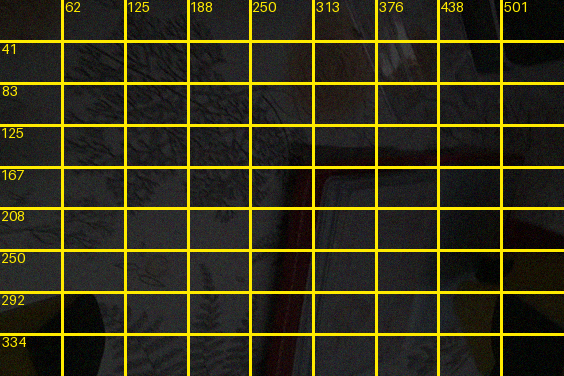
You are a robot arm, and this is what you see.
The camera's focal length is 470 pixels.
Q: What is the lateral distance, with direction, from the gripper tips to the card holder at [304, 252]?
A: 0.4 centimetres to the right
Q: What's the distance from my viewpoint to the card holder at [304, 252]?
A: 17.2 centimetres
